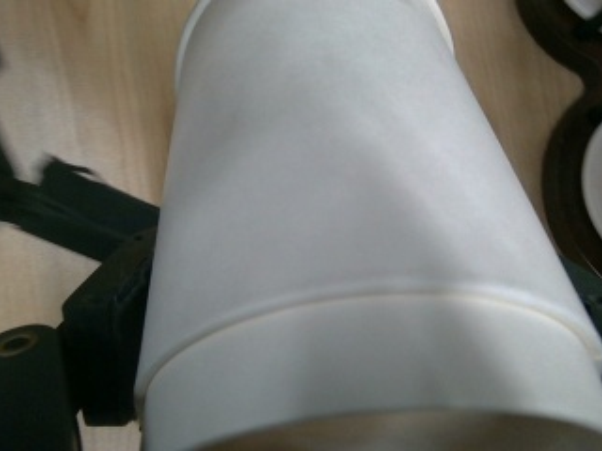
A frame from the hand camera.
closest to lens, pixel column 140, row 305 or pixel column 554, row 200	pixel column 140, row 305
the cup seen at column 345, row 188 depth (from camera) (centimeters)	6
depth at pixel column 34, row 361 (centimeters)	6
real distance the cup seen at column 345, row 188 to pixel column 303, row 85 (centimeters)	2
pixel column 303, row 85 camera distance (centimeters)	7
